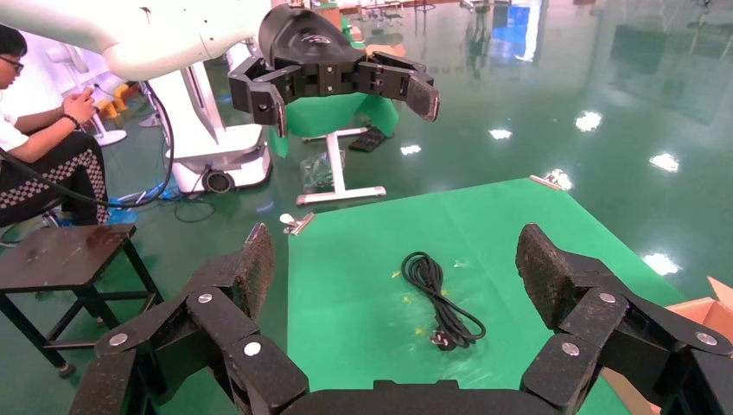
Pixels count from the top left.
What's the camera's distance to pixel (264, 212)?
a) 2.2 metres b) 6.3 metres c) 3.7 metres
a)
What's the camera's distance to pixel (363, 167)?
a) 5.3 metres b) 11.3 metres c) 1.2 metres d) 2.5 metres
d)
What's the camera's distance to pixel (379, 142)?
a) 9.9 metres b) 5.2 metres c) 2.8 metres d) 18.6 metres
c)
What's the camera's distance to pixel (53, 318)?
a) 2.9 metres b) 4.9 metres c) 8.4 metres d) 1.7 metres
d)
What's the camera's distance to pixel (615, 182)?
a) 2.0 metres b) 7.3 metres c) 4.8 metres d) 3.1 metres
a)
What's the camera's distance to pixel (261, 179)?
a) 4.9 metres b) 2.4 metres
b)
